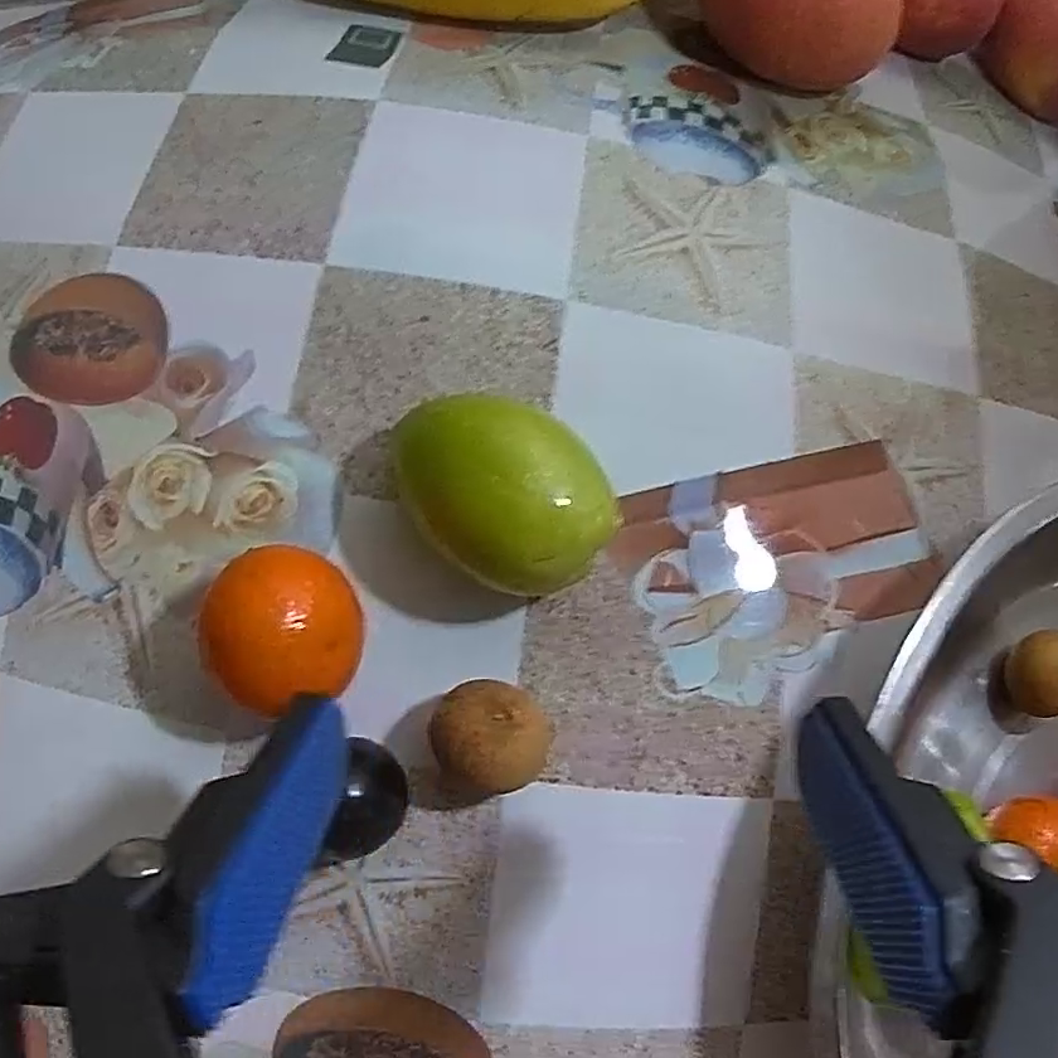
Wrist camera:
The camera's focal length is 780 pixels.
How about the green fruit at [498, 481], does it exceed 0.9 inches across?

yes

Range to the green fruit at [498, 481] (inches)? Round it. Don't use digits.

six inches

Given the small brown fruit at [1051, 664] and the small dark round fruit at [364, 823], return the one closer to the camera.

the small dark round fruit

